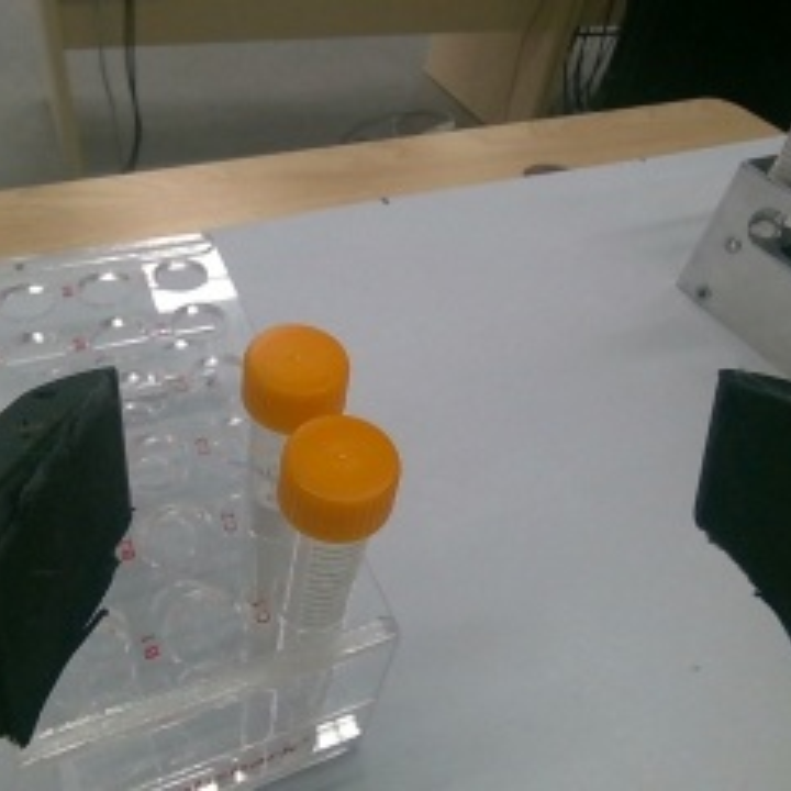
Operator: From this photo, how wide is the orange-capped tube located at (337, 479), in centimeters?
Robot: 2.0cm.
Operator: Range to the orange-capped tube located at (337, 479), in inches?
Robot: 4.7in.
